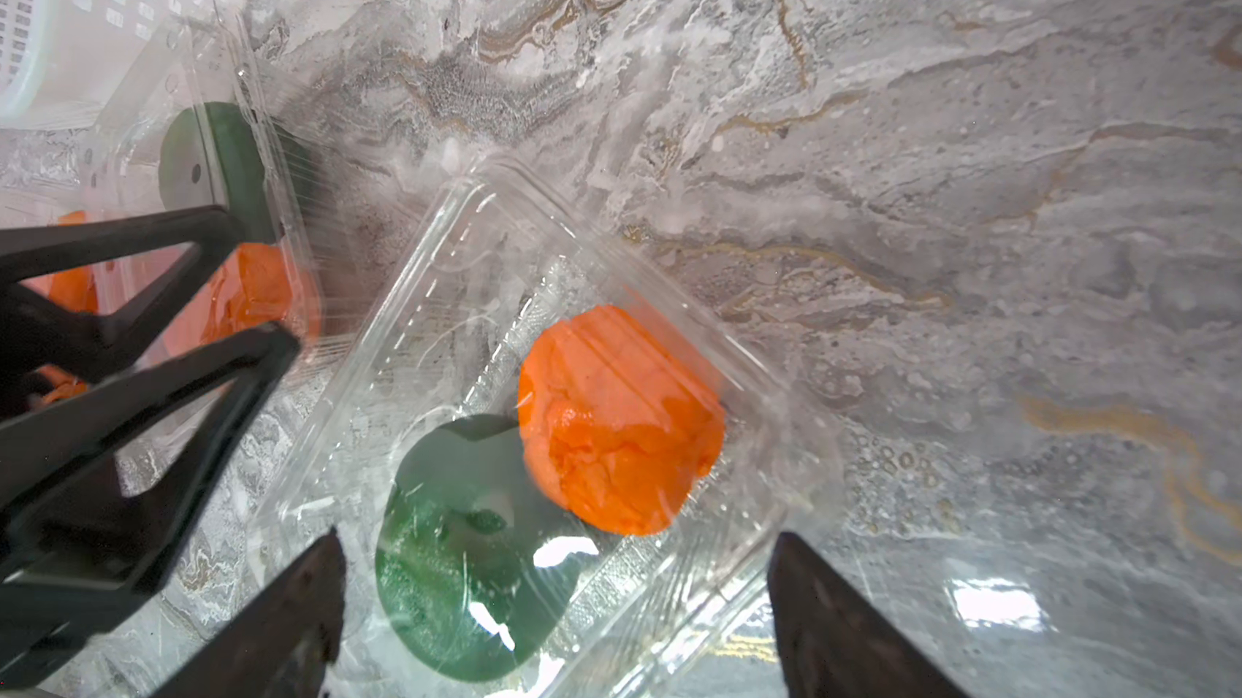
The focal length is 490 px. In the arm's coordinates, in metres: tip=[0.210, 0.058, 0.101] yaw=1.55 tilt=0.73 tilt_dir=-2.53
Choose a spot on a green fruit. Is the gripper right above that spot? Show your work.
Green fruit: pixel (483, 554)
Spot straight below the gripper: (626, 499)
Error right in the image ~ -0.041 m
Error up in the image ~ -0.018 m
Image right, in the arm's axes = (cos(yaw), sin(yaw)) = (cos(1.55), sin(1.55)) = (0.021, 1.000)
Image up, in the arm's axes = (-sin(yaw), cos(yaw)) = (-1.000, 0.021)
Move = error right * image right + error up * image up = -0.041 * (0.021, 1.000) + (-0.018) * (-1.000, 0.021) = (0.017, -0.041) m
New position = tip + move = (0.210, 0.058) + (0.017, -0.041) = (0.227, 0.017) m
Distance to move = sqrt(0.017**2 + (-0.041)**2) = 0.044 m
Lined up (within 0.02 m)? 0.044 >= 0.02, so no
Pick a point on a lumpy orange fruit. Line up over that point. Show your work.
Lumpy orange fruit: pixel (619, 414)
Spot straight below the gripper: (626, 499)
Error right in the image ~ -0.001 m
Error up in the image ~ 0.021 m
Image right, in the arm's axes = (cos(yaw), sin(yaw)) = (cos(1.55), sin(1.55)) = (0.021, 1.000)
Image up, in the arm's axes = (-sin(yaw), cos(yaw)) = (-1.000, 0.021)
Move = error right * image right + error up * image up = -0.001 * (0.021, 1.000) + 0.021 * (-1.000, 0.021) = (-0.021, -0.001) m
New position = tip + move = (0.210, 0.058) + (-0.021, -0.001) = (0.189, 0.057) m
Distance to move = sqrt((-0.021)**2 + (-0.001)**2) = 0.021 m
Lined up to begin with (within 0.02 m)? 0.021 >= 0.02, so no
